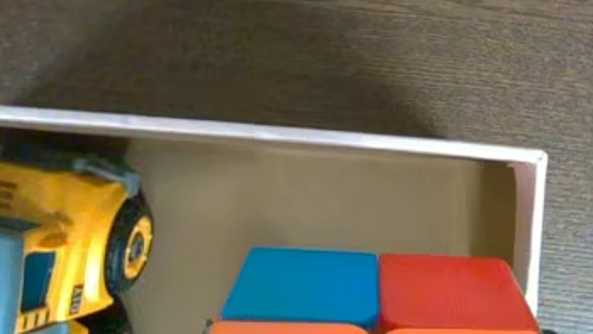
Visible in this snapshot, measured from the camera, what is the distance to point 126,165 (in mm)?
217

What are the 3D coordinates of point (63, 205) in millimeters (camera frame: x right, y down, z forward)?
(-70, 12, 175)

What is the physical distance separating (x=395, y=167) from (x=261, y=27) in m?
0.07

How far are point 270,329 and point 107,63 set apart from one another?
0.17 m

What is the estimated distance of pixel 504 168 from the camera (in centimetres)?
19.9

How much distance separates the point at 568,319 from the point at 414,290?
14.1 cm

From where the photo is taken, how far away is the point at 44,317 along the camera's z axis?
0.17 meters

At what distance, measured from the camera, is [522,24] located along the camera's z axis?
7.85 inches

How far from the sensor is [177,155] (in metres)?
0.21

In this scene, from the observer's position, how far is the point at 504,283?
0.299 ft

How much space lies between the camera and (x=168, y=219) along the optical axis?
0.708 ft

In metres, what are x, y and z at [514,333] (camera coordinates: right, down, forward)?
(0.033, 0.025, 0.080)

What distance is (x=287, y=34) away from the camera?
21.1 centimetres

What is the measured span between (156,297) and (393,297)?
0.15 meters

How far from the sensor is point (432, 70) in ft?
0.67

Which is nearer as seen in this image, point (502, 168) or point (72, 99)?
point (502, 168)

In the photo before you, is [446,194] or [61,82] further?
[61,82]

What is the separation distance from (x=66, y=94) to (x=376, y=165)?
0.404 ft

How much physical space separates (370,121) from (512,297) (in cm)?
12.6

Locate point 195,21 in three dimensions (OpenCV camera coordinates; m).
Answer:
(-0.038, -0.056, 0.216)

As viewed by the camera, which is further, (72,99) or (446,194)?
(72,99)
